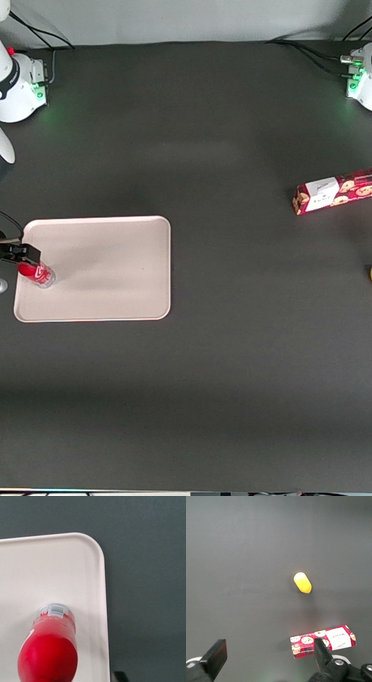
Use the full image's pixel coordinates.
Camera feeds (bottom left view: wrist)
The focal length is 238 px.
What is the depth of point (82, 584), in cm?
29.8
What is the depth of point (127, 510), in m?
0.282
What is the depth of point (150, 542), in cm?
28.9
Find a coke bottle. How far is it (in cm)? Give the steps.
Location: (48, 660)
Endpoints: (17, 671), (74, 676)
Apparent size = sqrt((74 - 17)^2 + (676 - 671)^2) = 57 px
Physical size: about 4.1 cm
Depth = focal length * physical size / apparent size = 238 * 4.1 / 57 = 17.1 cm
